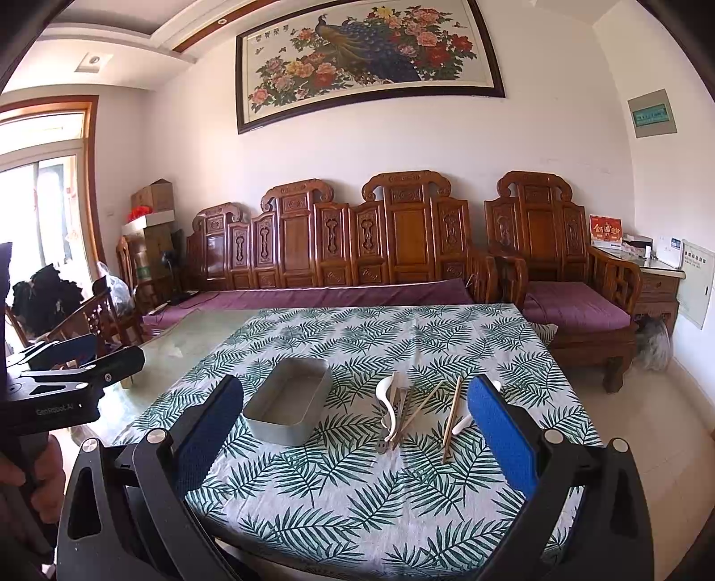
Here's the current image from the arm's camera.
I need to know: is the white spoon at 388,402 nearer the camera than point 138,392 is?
Yes.

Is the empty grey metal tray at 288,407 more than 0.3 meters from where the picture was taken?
Yes.

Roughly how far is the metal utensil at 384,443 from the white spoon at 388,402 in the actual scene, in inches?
3.1 inches.

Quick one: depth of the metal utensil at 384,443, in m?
0.414 meters.

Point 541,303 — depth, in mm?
1005 millimeters.

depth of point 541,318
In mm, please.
912 millimeters.

